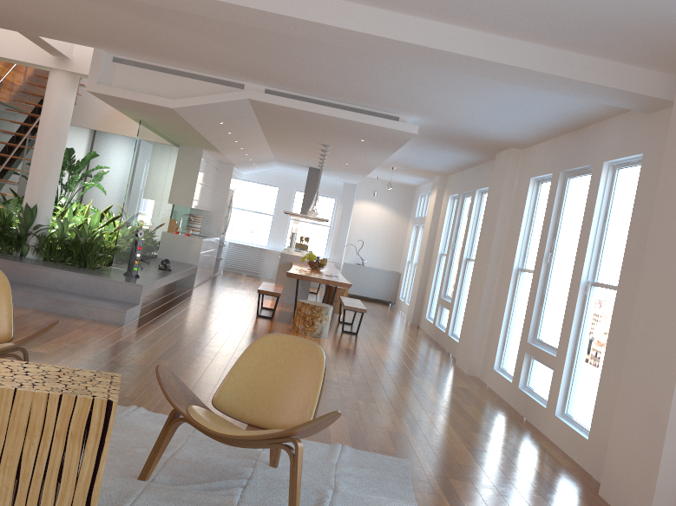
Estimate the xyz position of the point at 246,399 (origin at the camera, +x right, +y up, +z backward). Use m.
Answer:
(-0.47, -0.76, -4.03)

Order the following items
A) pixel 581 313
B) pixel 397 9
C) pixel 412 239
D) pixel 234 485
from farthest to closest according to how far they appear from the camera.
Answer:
pixel 412 239
pixel 581 313
pixel 397 9
pixel 234 485

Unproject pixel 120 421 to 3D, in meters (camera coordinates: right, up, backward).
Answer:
(-1.27, -0.98, -4.58)

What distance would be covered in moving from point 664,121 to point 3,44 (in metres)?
7.29

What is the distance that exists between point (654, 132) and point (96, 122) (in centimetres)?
1022

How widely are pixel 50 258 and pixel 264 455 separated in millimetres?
5598

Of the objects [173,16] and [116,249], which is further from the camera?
[116,249]

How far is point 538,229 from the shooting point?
805 centimetres

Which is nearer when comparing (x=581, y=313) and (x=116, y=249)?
(x=581, y=313)

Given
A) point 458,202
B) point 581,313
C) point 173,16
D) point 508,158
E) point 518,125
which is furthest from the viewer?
point 458,202

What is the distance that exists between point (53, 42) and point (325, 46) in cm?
392

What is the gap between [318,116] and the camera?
8.26 metres

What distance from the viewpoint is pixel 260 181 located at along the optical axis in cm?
1790

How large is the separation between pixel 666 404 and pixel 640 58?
216 centimetres

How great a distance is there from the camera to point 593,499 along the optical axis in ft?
15.7

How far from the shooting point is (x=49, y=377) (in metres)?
3.25

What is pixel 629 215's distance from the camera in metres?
5.80

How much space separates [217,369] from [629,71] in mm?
4021

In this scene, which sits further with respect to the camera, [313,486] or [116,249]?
[116,249]

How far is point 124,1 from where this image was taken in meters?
5.70

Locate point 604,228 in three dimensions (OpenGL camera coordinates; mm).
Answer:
(2184, 202, -6206)

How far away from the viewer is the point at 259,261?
58.9 feet

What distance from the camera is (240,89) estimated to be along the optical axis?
8109 mm
